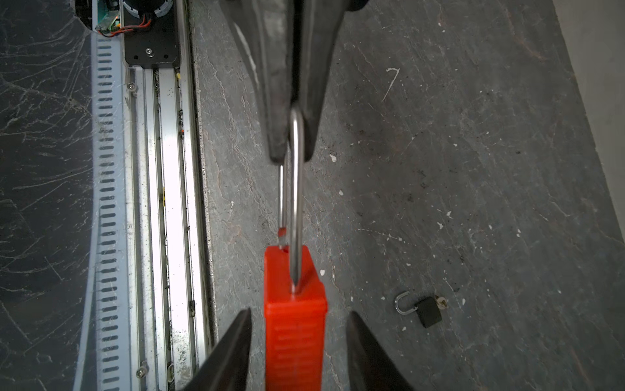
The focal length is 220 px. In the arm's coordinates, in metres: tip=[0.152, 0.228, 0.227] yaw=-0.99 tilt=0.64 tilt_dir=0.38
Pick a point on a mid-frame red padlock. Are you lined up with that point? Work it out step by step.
Mid-frame red padlock: at (296, 303)
Going straight down, the gripper lands at: (296, 320)
Error right in the image ≈ -0.004 m
Error up in the image ≈ 0.014 m
Image right, in the arm's axes = (cos(yaw), sin(yaw)) = (cos(-0.99), sin(-0.99)) = (0.549, -0.836)
Image up, in the arm's axes = (-sin(yaw), cos(yaw)) = (0.836, 0.549)
Move = error right * image right + error up * image up = -0.004 * (0.549, -0.836) + 0.014 * (0.836, 0.549) = (0.010, 0.011) m
New position = tip + move = (0.152, 0.228) + (0.010, 0.011) = (0.162, 0.239) m
Distance to move = sqrt(0.010^2 + 0.011^2) = 0.015 m
Lined up (within 0.02 m)? 0.015 < 0.02, so yes
